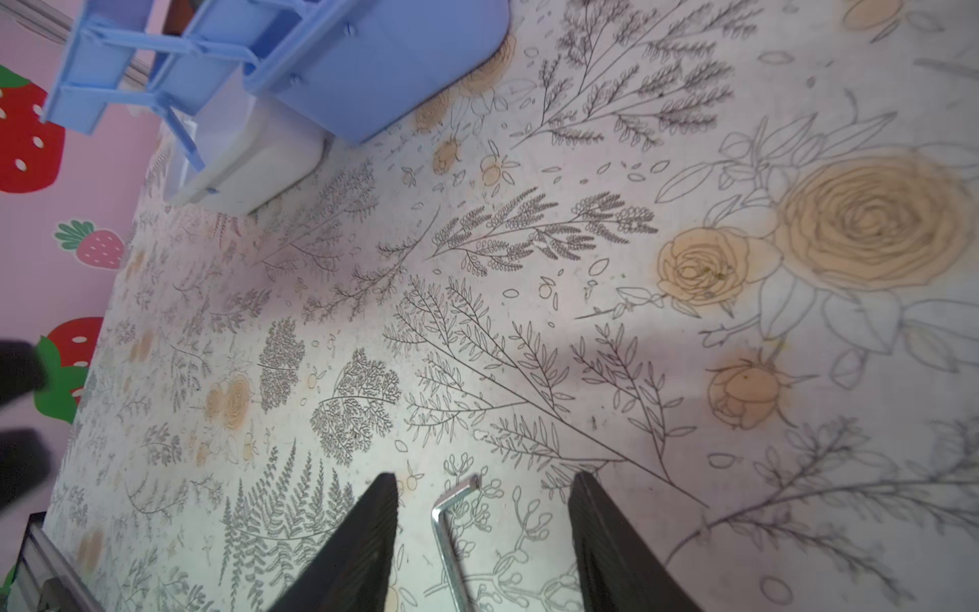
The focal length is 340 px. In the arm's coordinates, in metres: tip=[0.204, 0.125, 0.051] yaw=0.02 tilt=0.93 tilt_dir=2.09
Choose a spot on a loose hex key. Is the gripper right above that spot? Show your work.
Loose hex key: at (443, 537)
Spot straight below the gripper: (544, 472)
Gap right in the picture: about -0.048 m
Gap up in the picture: about -0.026 m
Picture right, in the arm's axes = (cos(yaw), sin(yaw)) = (cos(0.02), sin(0.02)) = (1.000, 0.020)
Picture up, in the arm's axes = (-sin(yaw), cos(yaw)) = (-0.020, 1.000)
Move = gap right * picture right + gap up * picture up = -0.048 * (1.000, 0.020) + (-0.026) * (-0.020, 1.000) = (-0.047, -0.027) m
Goal = tip + move = (0.204, 0.125) + (-0.047, -0.027) = (0.157, 0.098) m
Distance to move = sqrt((-0.047)^2 + (-0.027)^2) = 0.054 m
Lined up (within 0.02 m)? 0.054 >= 0.02, so no
